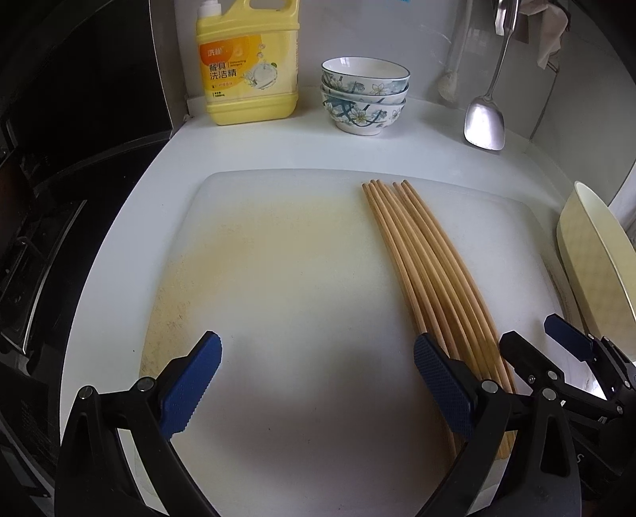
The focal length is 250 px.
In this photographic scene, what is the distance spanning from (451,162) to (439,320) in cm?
25.3

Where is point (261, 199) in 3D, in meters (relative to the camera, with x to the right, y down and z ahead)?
(-0.047, -0.055, 0.193)

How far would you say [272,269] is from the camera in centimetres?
15.7

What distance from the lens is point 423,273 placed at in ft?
0.501

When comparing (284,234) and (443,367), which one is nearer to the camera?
(443,367)

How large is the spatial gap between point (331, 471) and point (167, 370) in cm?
9.3

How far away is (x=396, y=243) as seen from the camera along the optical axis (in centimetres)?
16.6

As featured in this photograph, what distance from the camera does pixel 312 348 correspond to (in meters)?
0.129

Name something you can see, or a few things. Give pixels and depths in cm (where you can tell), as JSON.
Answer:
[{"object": "white cutting board", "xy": [286, 271], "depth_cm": 15.6}, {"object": "hanging metal spatula", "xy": [484, 119], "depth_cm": 27.8}, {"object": "dark stove", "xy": [47, 238]}, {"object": "yellow detergent bottle", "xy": [249, 66], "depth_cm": 22.9}]

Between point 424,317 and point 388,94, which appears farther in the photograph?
point 388,94

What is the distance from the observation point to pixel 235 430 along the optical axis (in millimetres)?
101

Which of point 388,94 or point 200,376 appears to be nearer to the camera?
point 200,376

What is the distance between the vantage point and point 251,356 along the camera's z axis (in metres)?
0.125

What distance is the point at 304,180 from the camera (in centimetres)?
20.9

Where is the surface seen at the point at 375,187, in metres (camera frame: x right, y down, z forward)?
(0.050, -0.068, 0.201)

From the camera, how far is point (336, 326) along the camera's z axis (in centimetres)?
13.7

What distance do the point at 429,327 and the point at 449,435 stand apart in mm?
68

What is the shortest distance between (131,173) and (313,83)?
12.49 inches
